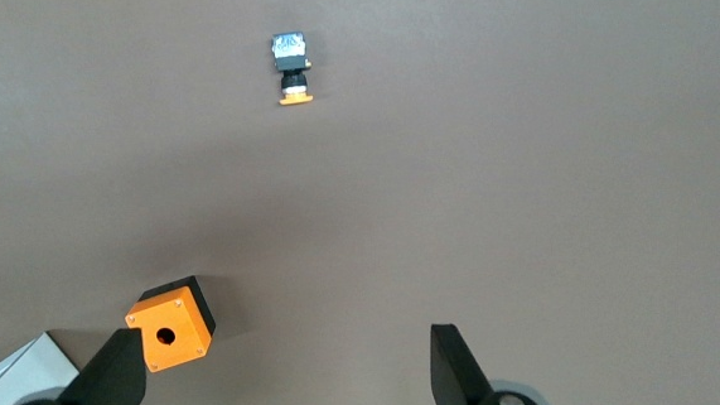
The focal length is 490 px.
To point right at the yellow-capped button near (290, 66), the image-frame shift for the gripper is up.
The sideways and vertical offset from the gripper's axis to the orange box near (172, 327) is 15.5 centimetres to the left and 18.1 centimetres down.
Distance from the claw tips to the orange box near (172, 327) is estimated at 44.7 centimetres.
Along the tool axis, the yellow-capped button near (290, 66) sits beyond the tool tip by 38.8 centimetres.
